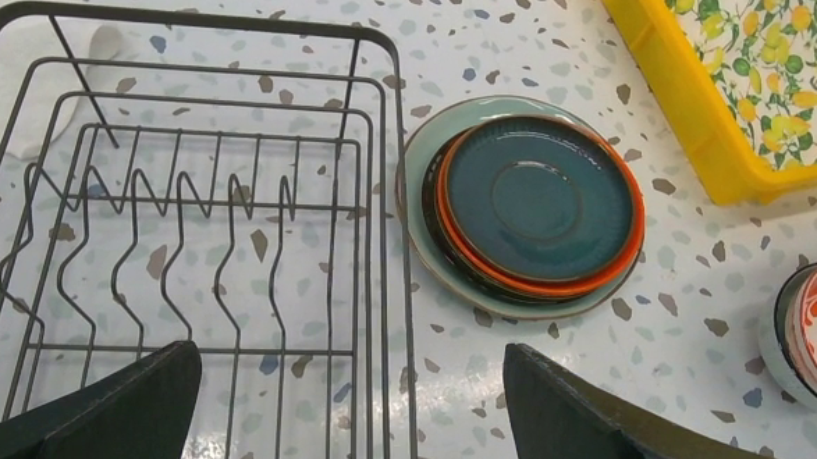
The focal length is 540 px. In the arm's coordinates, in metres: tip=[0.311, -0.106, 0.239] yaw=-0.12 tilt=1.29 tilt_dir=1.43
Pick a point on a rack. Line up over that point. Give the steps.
Rack: pixel (206, 206)
Going straight down, the gripper lands at: (336, 453)
Error right in the image ≈ -0.105 m
Error up in the image ≈ 0.179 m
Image right, in the arm's axes = (cos(yaw), sin(yaw)) = (cos(-0.12), sin(-0.12)) = (0.993, -0.120)
Image up, in the arm's axes = (-sin(yaw), cos(yaw)) = (0.120, 0.993)
Move = error right × image right + error up × image up = -0.105 × (0.993, -0.120) + 0.179 × (0.120, 0.993) = (-0.083, 0.190) m
Goal = tip + move = (0.311, -0.106) + (-0.083, 0.190) = (0.228, 0.084) m
Length of the move = √((-0.083)² + 0.190²) = 0.207 m
Lined up to begin with (within 0.02 m)? 0.207 ≥ 0.02, so no
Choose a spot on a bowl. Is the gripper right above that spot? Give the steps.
Bowl: pixel (771, 323)
Going straight down, the gripper lands at: (336, 453)
Error right in the image ≈ 0.294 m
Error up in the image ≈ 0.081 m
Image right, in the arm's axes = (cos(yaw), sin(yaw)) = (cos(-0.12), sin(-0.12)) = (0.993, -0.120)
Image up, in the arm's axes = (-sin(yaw), cos(yaw)) = (0.120, 0.993)
Move = error right × image right + error up × image up = 0.294 × (0.993, -0.120) + 0.081 × (0.120, 0.993) = (0.302, 0.045) m
Goal = tip + move = (0.311, -0.106) + (0.302, 0.045) = (0.613, -0.061) m
Length of the move = √(0.302² + 0.045²) = 0.305 m
Lined up (within 0.02 m)? 0.305 ≥ 0.02, so no
